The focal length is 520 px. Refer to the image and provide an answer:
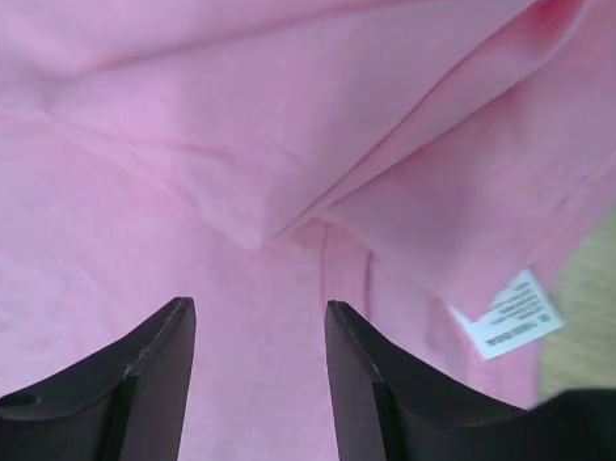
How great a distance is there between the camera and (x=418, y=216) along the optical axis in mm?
192

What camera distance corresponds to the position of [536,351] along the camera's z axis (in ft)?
0.64

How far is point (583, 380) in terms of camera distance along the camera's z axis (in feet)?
0.64

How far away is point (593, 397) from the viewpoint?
0.118 ft

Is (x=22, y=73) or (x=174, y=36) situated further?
(x=22, y=73)

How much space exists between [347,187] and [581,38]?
0.279ft

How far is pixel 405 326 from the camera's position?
0.21m

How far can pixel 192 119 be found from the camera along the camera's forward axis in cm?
20.3

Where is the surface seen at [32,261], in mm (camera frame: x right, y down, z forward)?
(-143, 16, 255)

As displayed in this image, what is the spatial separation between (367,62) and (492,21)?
4.0 cm

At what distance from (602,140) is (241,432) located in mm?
195

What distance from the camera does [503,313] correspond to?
0.635 feet

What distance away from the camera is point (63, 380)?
81mm

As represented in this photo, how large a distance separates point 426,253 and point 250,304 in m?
0.08

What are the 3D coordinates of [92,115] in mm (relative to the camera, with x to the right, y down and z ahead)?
(-93, -49, 215)

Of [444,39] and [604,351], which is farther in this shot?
[604,351]

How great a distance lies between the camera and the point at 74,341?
26.2 centimetres

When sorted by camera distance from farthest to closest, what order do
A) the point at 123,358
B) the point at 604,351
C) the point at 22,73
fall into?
the point at 22,73 > the point at 604,351 > the point at 123,358

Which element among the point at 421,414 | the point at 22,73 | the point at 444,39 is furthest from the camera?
the point at 22,73

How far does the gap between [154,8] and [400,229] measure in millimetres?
128

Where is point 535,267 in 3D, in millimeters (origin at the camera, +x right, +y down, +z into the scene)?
(80, 13, 188)

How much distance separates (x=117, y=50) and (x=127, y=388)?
17.0 centimetres

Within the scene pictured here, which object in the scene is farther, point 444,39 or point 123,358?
point 444,39
